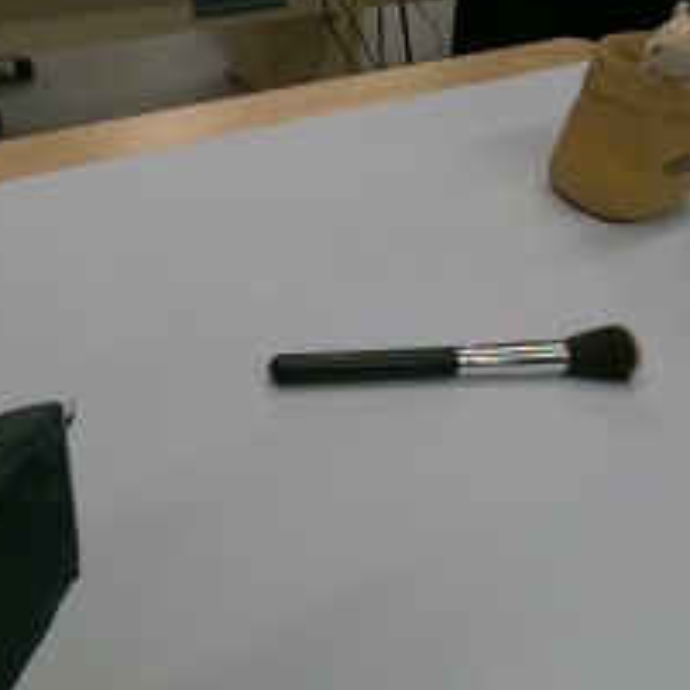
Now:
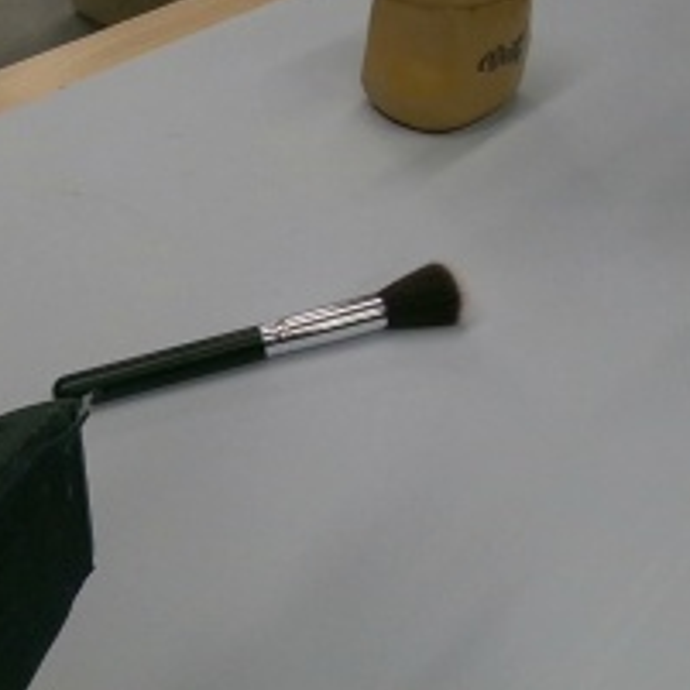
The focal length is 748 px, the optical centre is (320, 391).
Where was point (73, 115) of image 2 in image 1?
[284, 148]
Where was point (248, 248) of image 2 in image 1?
[439, 285]
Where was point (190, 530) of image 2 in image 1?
[382, 504]
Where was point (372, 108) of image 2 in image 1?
[553, 190]
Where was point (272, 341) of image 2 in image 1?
[465, 363]
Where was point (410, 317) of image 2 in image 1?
[588, 367]
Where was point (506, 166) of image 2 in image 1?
[675, 260]
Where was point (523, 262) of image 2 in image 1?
[689, 343]
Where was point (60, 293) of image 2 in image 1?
[270, 290]
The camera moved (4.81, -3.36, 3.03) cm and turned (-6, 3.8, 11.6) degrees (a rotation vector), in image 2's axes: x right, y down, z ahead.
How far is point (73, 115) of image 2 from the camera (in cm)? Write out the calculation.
Match in image 1: (284, 148)
Lens distortion: small
With the camera's turn undone = (284, 148) rotated by (6, -3.8, -11.6) degrees = (173, 74)
Parallax in x = 173 - 73 = 100 px
Pixels from centre = 173 - 320 = -147 px
Depth = (focal length * move right - pixels from centre * move ahead) / parallax = (748 * 4.81 - (-147) * 3.03) / 100 = (3597.88 - (-445.41)) / 100 = 4043.29 / 100 = 40.4 cm
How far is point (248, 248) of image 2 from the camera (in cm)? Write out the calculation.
Match in image 1: (439, 285)
Lens distortion: small
With the camera's turn undone = (439, 285) rotated by (6, -3.8, -11.6) degrees = (359, 188)
Parallax in x = 359 - 248 = 111 px
Pixels from centre = 359 - 320 = 39 px
Depth = (focal length * move right - pixels from centre * move ahead) / parallax = (748 * 4.81 - 39 * 3.03) / 111 = (3597.88 - 118.17) / 111 = 3479.71 / 111 = 31.3 cm
